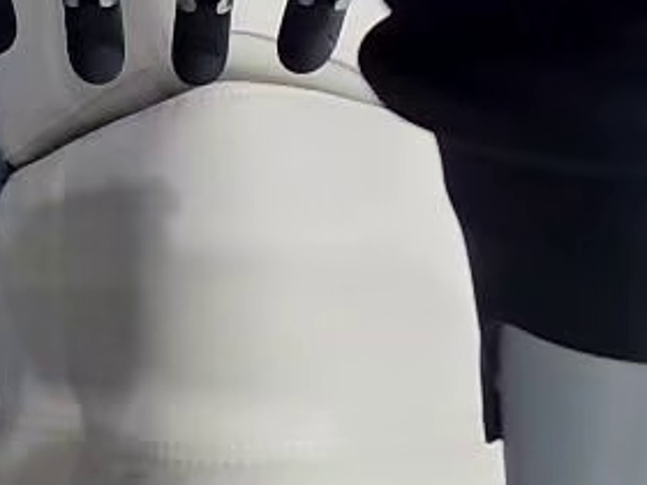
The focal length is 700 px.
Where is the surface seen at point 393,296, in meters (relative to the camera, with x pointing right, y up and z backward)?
(0.034, -0.026, -0.359)

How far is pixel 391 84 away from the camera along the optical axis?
6.8 centimetres

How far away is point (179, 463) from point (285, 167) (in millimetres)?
155

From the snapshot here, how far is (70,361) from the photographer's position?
1.349ft

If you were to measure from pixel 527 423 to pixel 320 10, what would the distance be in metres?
0.09

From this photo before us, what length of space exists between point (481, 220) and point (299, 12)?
0.09 metres

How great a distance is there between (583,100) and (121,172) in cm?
34.4

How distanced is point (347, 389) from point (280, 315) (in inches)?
1.82

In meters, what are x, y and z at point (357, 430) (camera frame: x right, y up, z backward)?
(0.014, -0.087, -0.342)

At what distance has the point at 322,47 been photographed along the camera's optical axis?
0.16 m

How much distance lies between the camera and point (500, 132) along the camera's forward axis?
63 mm

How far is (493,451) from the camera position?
1.281 feet

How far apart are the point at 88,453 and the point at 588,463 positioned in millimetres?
369

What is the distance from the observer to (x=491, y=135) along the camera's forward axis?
6.4 cm

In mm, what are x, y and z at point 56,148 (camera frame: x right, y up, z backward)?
(-183, 63, -456)

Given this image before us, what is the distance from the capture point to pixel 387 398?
35.1 centimetres

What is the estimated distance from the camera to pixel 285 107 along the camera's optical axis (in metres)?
0.35

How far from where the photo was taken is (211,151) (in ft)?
1.15
